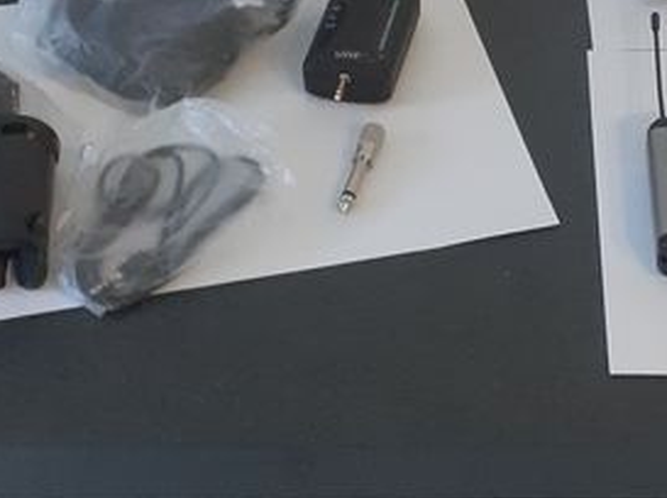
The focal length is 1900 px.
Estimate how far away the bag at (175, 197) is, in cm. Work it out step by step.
Endpoints: (236, 123), (65, 293)
Actual span ≈ 9.9 cm
Apparent span = sqrt((236 - 65)^2 + (293 - 123)^2) = 241 px
Depth = focal length * actual span / apparent span = 1900 * 9.9 / 241 = 78.0 cm
